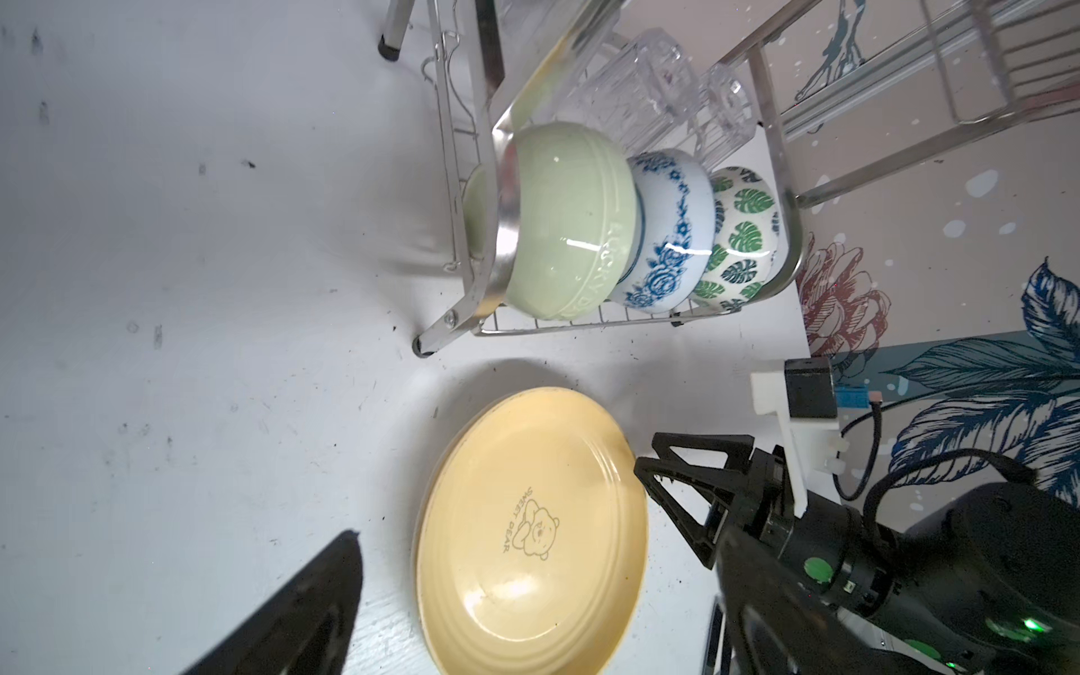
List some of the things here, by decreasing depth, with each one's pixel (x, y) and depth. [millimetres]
clear glass cup: [724, 121], 320 mm
green leaf pattern bowl: [747, 224], 298 mm
yellow plate: [531, 550], 291 mm
clear glass cup: [650, 89], 268 mm
blue and white bowl: [674, 234], 247 mm
light green bowl: [578, 200], 191 mm

